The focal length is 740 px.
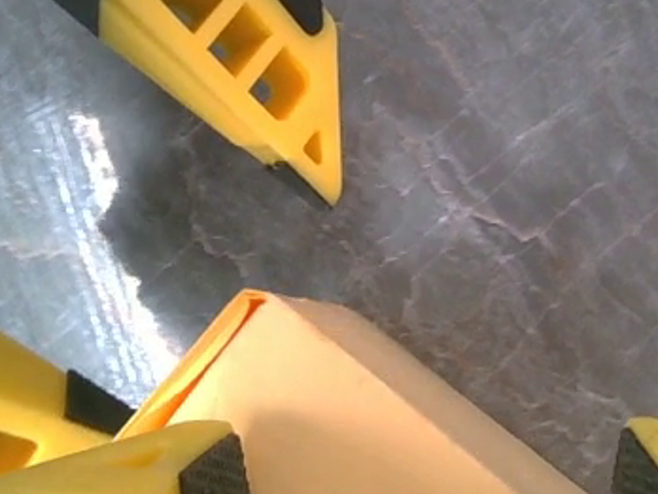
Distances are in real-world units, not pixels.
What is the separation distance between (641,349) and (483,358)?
4.0 centimetres

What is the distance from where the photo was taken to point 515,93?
187 mm

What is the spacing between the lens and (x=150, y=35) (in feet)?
0.388

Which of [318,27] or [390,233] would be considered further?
[390,233]

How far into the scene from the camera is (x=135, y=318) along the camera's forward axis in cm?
21.3

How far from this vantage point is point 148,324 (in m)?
0.212

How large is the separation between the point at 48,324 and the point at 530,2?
159mm

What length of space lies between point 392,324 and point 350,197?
0.035 metres

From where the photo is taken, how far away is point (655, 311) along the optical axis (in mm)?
179

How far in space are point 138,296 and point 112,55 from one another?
2.68 inches

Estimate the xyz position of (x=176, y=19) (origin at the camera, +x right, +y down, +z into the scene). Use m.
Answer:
(-0.024, -0.036, 0.118)

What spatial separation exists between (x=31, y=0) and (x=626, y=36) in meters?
0.168

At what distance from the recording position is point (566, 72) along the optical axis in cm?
18.3

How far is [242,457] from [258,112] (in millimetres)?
60

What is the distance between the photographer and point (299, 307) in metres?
0.104

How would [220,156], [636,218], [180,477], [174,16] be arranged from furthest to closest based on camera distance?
[220,156], [636,218], [174,16], [180,477]

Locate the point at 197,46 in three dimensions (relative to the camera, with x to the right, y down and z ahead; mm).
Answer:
(-21, -33, 122)

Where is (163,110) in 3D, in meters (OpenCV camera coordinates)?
(-0.046, -0.038, 0.210)

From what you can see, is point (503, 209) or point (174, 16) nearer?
point (174, 16)

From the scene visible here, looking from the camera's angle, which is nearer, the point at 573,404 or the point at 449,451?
the point at 449,451

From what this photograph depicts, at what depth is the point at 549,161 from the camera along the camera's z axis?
0.607 ft

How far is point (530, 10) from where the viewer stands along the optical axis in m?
0.185

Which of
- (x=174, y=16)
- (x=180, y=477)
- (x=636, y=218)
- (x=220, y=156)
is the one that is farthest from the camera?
(x=220, y=156)
